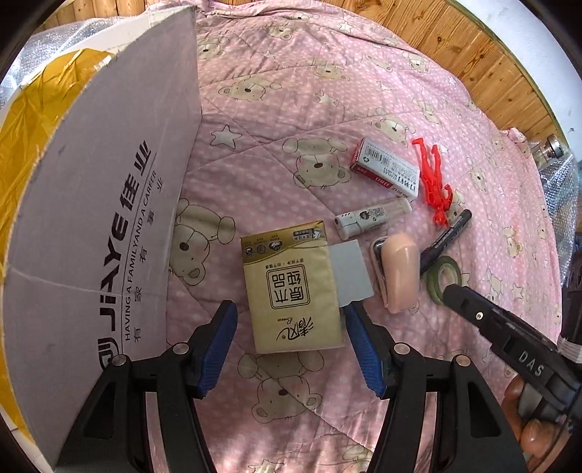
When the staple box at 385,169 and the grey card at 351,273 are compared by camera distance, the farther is the staple box.
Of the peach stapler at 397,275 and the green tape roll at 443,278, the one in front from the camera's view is the peach stapler.
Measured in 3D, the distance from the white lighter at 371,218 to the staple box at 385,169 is 5.3 centimetres.
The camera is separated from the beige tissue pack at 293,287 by 12.7 centimetres.
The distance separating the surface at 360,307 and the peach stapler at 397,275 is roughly 5.1 centimetres.
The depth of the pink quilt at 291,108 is 20.3 centimetres.
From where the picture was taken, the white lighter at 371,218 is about 17.2 centimetres away.
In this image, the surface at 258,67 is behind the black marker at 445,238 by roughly 3.2 centimetres.
